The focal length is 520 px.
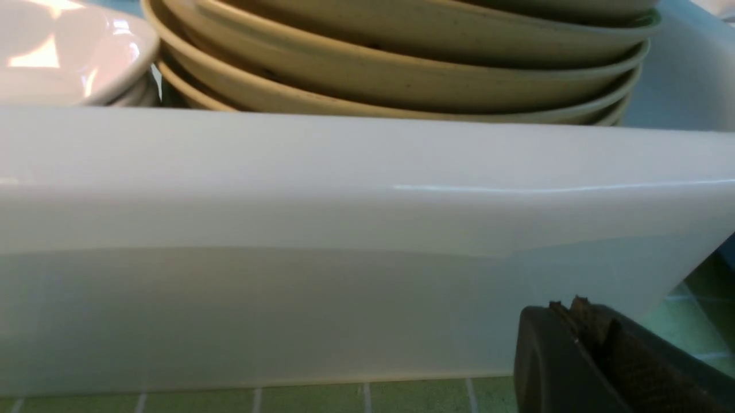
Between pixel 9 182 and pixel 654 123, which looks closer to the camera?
pixel 9 182

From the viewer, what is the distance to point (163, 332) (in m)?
0.170

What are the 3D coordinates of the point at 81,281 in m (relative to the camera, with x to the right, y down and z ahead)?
(-0.079, 0.019, 0.143)

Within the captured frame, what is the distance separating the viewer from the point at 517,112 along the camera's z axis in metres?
0.184

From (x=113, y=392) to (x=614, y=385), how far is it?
187 millimetres

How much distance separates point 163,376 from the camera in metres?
0.197

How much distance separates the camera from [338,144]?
0.139 meters

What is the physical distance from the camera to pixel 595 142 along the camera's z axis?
15.6cm

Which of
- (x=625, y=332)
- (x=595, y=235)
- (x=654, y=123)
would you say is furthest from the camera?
(x=654, y=123)

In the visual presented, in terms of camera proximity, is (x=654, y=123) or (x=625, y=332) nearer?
(x=625, y=332)

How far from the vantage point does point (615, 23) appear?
0.594ft

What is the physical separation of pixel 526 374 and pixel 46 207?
0.369ft

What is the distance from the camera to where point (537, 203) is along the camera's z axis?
0.142 m

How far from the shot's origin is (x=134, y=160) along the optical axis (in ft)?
0.403

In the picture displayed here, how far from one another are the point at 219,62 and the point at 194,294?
8.2 cm

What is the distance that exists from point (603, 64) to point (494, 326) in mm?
104

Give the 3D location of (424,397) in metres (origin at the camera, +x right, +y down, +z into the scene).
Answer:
(0.023, 0.079, 0.221)

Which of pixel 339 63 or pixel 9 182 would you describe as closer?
pixel 9 182

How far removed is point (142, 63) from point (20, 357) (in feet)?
0.370

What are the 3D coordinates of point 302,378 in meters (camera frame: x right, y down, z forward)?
(-0.028, 0.068, 0.213)

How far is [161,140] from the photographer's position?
129 mm

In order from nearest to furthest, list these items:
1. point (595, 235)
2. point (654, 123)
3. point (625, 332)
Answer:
point (625, 332) → point (595, 235) → point (654, 123)

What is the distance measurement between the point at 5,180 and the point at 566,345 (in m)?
0.121
